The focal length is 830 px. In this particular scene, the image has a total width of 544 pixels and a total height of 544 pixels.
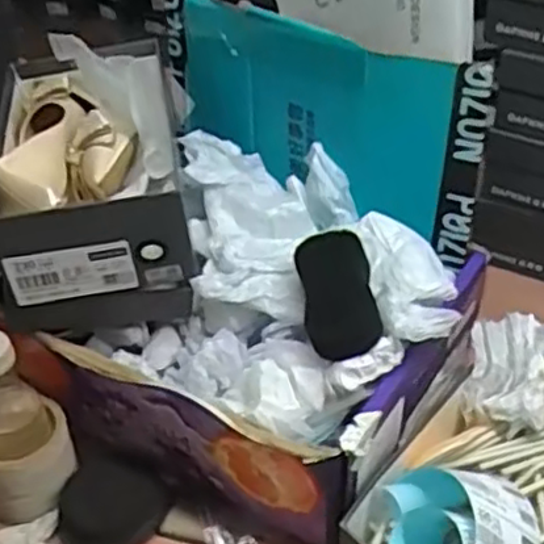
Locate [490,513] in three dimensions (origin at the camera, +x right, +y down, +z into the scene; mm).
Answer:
(165, 182, 608)

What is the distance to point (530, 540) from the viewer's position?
2.099 feet

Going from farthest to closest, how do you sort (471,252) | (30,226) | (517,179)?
(517,179), (471,252), (30,226)

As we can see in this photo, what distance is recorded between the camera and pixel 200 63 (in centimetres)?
89.1

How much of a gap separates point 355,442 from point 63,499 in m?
0.29

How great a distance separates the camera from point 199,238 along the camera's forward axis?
2.797 feet

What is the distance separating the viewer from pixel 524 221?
39.39 inches

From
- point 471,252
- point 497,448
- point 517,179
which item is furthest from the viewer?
point 517,179

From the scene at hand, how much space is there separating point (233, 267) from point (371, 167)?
0.21 metres

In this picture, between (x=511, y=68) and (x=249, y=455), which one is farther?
(x=511, y=68)

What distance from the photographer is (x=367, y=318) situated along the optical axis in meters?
0.68

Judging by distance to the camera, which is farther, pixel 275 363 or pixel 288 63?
pixel 288 63

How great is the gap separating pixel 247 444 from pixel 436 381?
0.21 meters

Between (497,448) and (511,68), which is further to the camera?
(511,68)

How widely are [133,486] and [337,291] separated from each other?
26.3 centimetres

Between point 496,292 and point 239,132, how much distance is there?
390 mm

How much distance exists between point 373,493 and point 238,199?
1.035 ft

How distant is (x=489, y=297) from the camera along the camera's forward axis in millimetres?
1040

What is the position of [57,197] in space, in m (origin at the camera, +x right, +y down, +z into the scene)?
(-0.175, -0.060, 0.693)

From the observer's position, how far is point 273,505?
0.71m

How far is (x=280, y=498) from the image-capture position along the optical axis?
706 millimetres

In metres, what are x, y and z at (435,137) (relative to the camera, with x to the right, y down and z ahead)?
(0.169, -0.139, 0.845)

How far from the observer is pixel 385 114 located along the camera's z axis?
820 millimetres
